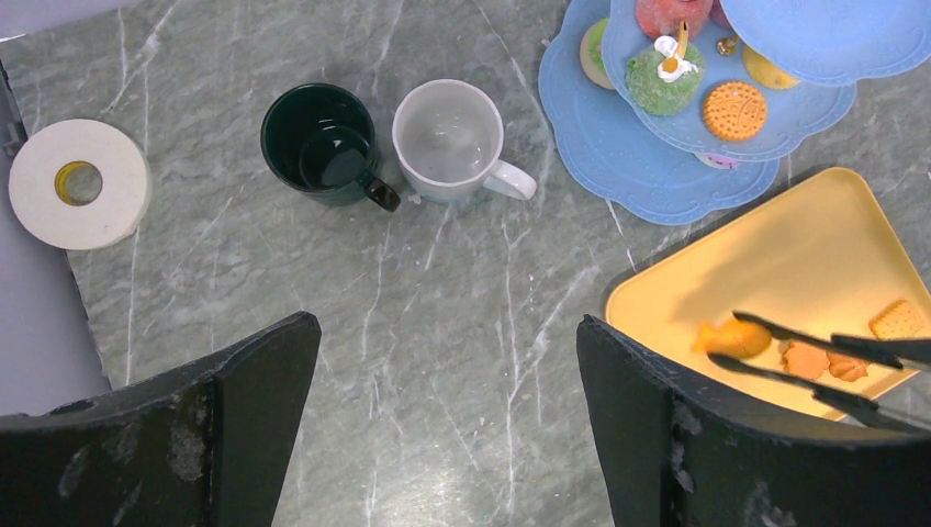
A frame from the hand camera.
<question>If you stood in front of the camera looking at it, would the dark green mug near x=318, y=129 be on your right?</question>
<answer>yes</answer>
<question>Counting sideways only, which of the orange biscuit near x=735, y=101 or the dark green mug near x=318, y=129 sits farther from the right side of the frame?</question>
<answer>the dark green mug</answer>
<question>Sliding the orange biscuit away from the white mug near x=447, y=131? Push it right or left, as the camera sees it?</question>
<answer>right</answer>
